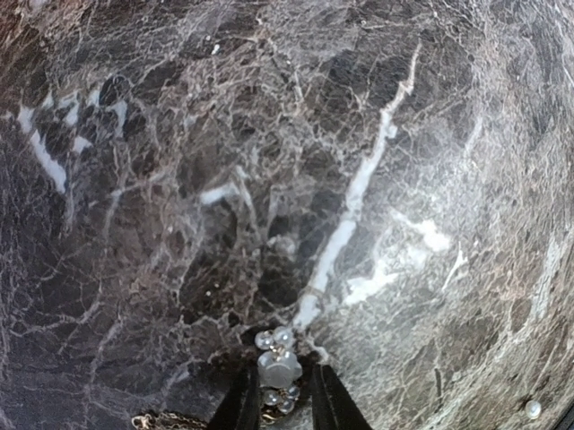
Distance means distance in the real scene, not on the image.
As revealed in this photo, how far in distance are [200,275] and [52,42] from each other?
0.102 metres

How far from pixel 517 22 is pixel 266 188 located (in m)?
0.140

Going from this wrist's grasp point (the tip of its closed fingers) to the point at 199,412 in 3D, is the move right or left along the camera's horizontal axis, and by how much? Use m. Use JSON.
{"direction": "left", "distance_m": 0.032}

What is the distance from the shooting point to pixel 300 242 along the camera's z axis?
0.092 meters

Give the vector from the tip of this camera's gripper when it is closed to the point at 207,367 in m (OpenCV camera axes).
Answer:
(-0.027, -0.003, 0.001)

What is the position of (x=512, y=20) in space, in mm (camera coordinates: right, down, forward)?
(107, -90, 92)

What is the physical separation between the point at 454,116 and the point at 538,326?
0.110 meters

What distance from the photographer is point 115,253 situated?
8.8 cm

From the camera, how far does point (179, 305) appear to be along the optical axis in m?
0.091

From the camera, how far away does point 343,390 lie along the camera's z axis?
0.257ft

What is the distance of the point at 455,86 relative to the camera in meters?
0.092

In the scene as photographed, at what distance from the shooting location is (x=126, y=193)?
3.41 inches

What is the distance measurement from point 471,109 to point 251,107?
7.9 centimetres

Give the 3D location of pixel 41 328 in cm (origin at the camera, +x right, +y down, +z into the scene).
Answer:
(-9.0, 4.3, 8.7)

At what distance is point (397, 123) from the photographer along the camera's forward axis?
0.092m

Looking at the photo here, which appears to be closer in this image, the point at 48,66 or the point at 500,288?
the point at 48,66

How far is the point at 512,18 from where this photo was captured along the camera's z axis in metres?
0.092

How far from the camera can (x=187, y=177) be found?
0.288 ft

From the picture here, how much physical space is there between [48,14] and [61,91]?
1.50 inches

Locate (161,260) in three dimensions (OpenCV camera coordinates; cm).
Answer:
(-3.6, 1.4, 8.9)

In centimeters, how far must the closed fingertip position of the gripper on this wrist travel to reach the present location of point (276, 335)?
1.6

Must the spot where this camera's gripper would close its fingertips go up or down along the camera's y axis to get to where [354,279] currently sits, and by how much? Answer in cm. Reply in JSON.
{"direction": "up", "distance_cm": 3.4}

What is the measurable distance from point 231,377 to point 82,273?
0.201 ft
